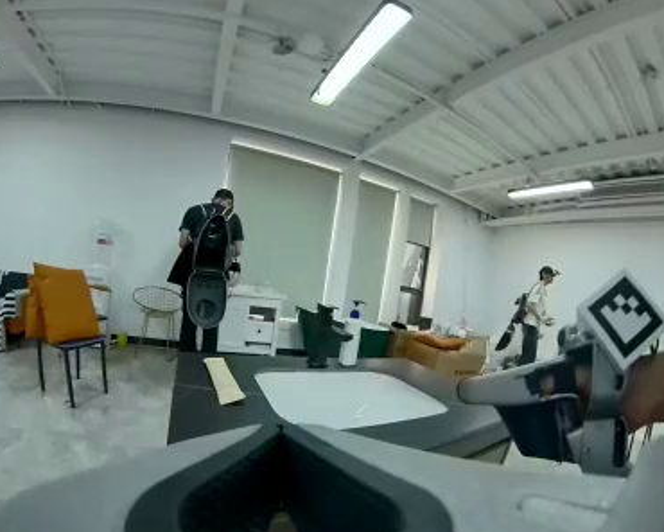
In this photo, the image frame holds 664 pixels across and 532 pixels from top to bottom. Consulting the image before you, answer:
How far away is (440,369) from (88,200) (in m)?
4.322

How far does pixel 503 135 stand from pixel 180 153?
3.727m

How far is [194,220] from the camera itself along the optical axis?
200.8 cm

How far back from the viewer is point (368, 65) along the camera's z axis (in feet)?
6.492

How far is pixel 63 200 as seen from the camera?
6.708 feet

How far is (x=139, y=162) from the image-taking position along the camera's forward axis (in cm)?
249.2

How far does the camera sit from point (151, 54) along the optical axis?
6.149 feet

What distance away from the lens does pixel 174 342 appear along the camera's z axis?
263.1 centimetres

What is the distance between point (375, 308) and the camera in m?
4.146

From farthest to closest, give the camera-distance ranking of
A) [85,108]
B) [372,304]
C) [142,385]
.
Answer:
1. [372,304]
2. [85,108]
3. [142,385]

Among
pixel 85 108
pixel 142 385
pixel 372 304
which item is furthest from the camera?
pixel 372 304

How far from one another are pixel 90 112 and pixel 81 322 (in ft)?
8.600

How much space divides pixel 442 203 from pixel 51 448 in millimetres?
5573

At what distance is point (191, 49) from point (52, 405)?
3055 mm

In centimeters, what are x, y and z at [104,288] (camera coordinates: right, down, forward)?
(-203.9, 16.8, 192.6)

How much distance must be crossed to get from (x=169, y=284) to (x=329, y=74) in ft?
8.421

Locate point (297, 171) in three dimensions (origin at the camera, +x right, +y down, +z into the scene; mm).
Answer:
(-440, -1266, 3541)

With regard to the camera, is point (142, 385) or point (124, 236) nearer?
point (142, 385)

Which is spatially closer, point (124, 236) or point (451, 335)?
point (124, 236)

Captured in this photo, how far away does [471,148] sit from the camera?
339.2 centimetres

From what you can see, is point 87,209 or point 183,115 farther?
point 183,115

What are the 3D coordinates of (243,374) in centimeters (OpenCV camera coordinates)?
(-20.6, 25.9, 58.6)

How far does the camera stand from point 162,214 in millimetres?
2624
